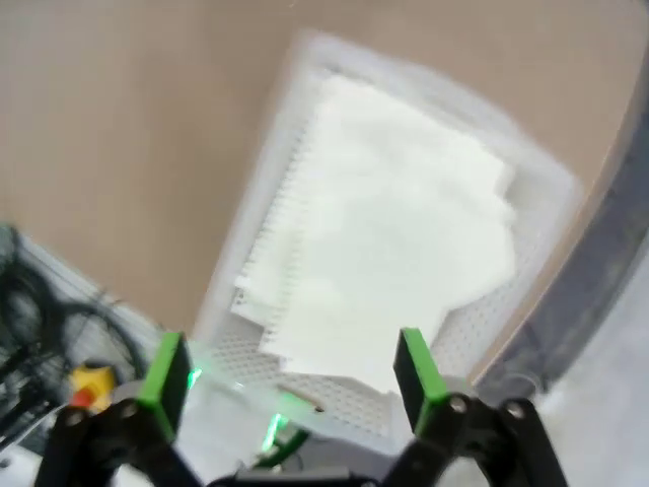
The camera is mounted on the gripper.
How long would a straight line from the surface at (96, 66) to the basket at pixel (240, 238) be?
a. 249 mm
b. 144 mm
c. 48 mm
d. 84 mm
a. 249 mm
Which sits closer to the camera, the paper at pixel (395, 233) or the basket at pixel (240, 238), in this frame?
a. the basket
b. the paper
a. the basket
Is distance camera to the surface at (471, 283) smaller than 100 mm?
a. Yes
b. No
b. No
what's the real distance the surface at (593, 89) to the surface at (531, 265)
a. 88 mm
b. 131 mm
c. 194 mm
c. 194 mm
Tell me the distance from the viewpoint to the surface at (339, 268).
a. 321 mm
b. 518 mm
a. 321 mm
